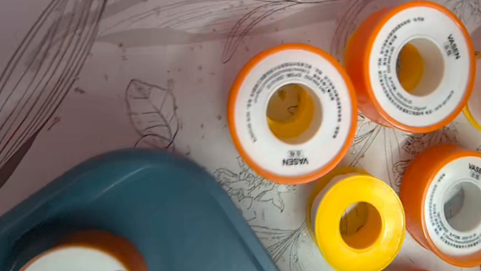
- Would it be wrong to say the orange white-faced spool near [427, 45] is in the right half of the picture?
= no
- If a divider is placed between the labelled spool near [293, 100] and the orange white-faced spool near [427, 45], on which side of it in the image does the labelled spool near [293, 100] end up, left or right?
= left
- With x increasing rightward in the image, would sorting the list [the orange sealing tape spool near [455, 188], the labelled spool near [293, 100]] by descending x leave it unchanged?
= yes
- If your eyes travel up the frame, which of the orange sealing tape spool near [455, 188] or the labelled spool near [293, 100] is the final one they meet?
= the labelled spool
